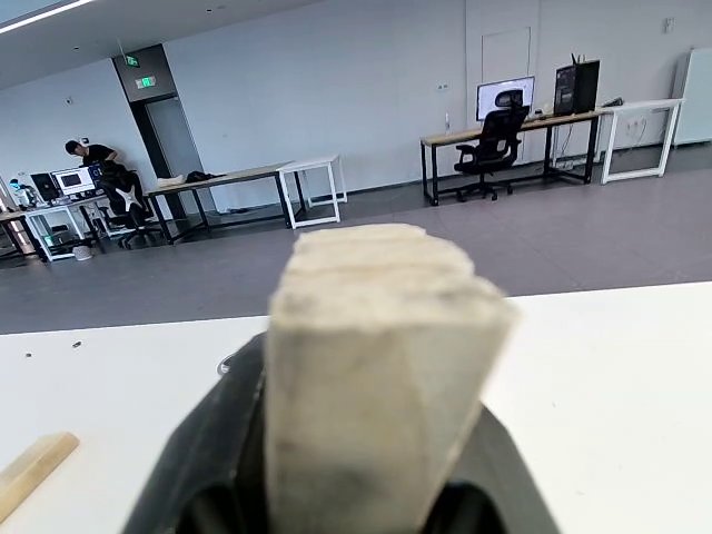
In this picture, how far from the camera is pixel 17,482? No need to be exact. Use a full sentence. Pixel 17,482 lies at roughly 27 cm from the camera.
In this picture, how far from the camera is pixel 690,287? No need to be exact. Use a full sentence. Pixel 690,287 lies at roughly 35 cm from the camera.
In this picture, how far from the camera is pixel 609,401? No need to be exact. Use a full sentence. Pixel 609,401 lies at roughly 25 cm from the camera.
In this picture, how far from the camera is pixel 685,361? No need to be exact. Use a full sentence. Pixel 685,361 lies at roughly 27 cm from the camera.
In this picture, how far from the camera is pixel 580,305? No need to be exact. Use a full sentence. Pixel 580,305 lies at roughly 35 cm from the camera.
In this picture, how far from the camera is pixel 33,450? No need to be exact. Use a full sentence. Pixel 33,450 lies at roughly 30 cm from the camera.
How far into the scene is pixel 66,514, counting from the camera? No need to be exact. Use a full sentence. From the lens, pixel 66,514 is about 26 cm away.
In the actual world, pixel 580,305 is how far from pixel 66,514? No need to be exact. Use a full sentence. The distance from pixel 580,305 to pixel 66,514 is 49 cm.
